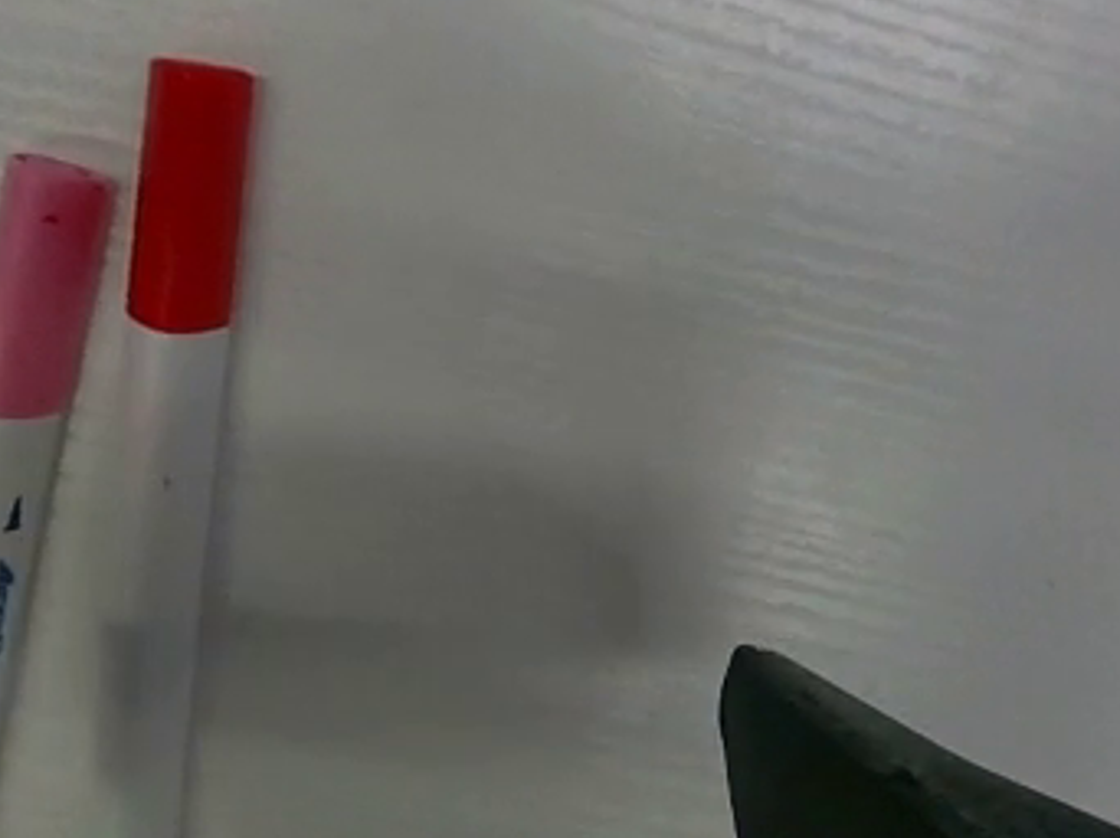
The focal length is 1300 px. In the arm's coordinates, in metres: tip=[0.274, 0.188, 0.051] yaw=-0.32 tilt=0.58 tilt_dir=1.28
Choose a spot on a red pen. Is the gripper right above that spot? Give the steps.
Red pen: at (149, 610)
Spot straight below the gripper: (358, 603)
Gap right in the image ≈ -0.028 m
Gap up in the image ≈ 0.000 m
Image right, in the arm's axes = (cos(yaw), sin(yaw)) = (cos(-0.32), sin(-0.32)) = (0.949, -0.315)
Image up, in the arm's axes = (-sin(yaw), cos(yaw)) = (0.315, 0.949)
Move = gap right * image right + gap up * image up = -0.028 * (0.949, -0.315) + 0.000 * (0.315, 0.949) = (-0.027, 0.009) m
Goal = tip + move = (0.274, 0.188) + (-0.027, 0.009) = (0.247, 0.197) m
Length of the move = sqrt((-0.027)^2 + 0.009^2) = 0.028 m
Lined up (within 0.02 m)? 0.028 >= 0.02, so no
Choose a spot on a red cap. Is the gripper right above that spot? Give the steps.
Red cap: at (188, 198)
Spot straight below the gripper: (358, 603)
Gap right in the image ≈ -0.018 m
Gap up in the image ≈ 0.054 m
Image right, in the arm's axes = (cos(yaw), sin(yaw)) = (cos(-0.32), sin(-0.32)) = (0.949, -0.315)
Image up, in the arm's axes = (-sin(yaw), cos(yaw)) = (0.315, 0.949)
Move = gap right * image right + gap up * image up = -0.018 * (0.949, -0.315) + 0.054 * (0.315, 0.949) = (0.000, 0.057) m
Goal = tip + move = (0.274, 0.188) + (0.000, 0.057) = (0.274, 0.245) m
Length of the move = sqrt(0.000^2 + 0.057^2) = 0.057 m
Lined up (within 0.02 m)? 0.057 >= 0.02, so no
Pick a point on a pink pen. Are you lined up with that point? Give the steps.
Pink pen: at (11, 495)
Spot straight below the gripper: (358, 603)
Gap right in the image ≈ -0.045 m
Gap up in the image ≈ 0.017 m
Image right, in the arm's axes = (cos(yaw), sin(yaw)) = (cos(-0.32), sin(-0.32)) = (0.949, -0.315)
Image up, in the arm's axes = (-sin(yaw), cos(yaw)) = (0.315, 0.949)
Move = gap right * image right + gap up * image up = -0.045 * (0.949, -0.315) + 0.017 * (0.315, 0.949) = (-0.037, 0.030) m
Goal = tip + move = (0.274, 0.188) + (-0.037, 0.030) = (0.237, 0.218) m
Length of the move = sqrt((-0.037)^2 + 0.030^2) = 0.048 m
Lined up (within 0.02 m)? 0.048 >= 0.02, so no
